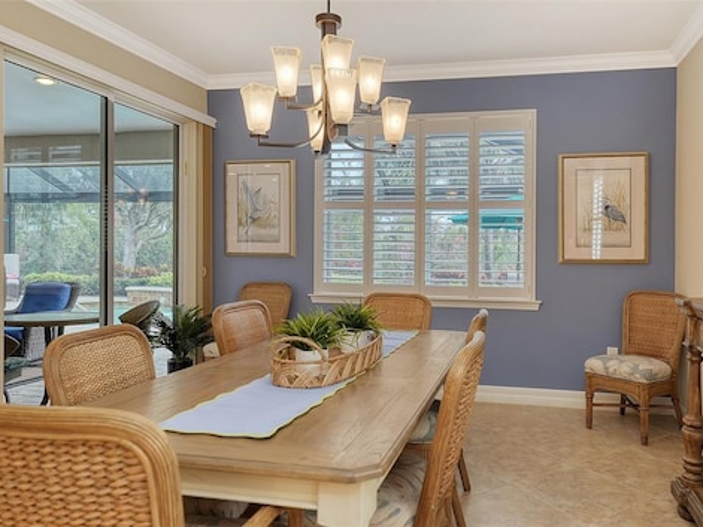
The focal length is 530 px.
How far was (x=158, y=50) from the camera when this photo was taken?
13.3 feet

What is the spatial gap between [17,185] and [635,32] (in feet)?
13.2

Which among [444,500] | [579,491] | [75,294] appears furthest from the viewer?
[75,294]

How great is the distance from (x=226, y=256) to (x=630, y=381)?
11.3ft

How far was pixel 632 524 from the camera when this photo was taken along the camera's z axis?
2.21 metres

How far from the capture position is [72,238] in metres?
3.69

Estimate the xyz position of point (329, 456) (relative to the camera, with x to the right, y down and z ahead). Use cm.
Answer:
(-5, 43, 119)

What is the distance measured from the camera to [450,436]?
136 centimetres

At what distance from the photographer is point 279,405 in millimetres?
1561

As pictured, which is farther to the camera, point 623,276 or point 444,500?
point 623,276

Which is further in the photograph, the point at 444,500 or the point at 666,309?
the point at 666,309

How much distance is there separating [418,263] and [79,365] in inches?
115

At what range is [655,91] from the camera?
12.2 ft

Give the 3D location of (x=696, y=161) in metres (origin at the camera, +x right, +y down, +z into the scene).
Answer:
(2.23, -0.66, 3.22)

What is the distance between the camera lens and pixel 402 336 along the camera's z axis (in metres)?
2.70

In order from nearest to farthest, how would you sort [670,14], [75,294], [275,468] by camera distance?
[275,468], [670,14], [75,294]

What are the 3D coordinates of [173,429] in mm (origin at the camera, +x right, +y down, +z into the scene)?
(-442, 416, 1371)

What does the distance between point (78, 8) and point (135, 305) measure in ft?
6.65

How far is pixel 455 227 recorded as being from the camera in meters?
4.17

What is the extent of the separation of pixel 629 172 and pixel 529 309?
4.17 feet

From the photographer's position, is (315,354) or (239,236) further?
(239,236)

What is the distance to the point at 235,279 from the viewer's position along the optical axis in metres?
4.84

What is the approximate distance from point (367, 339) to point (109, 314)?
8.03ft
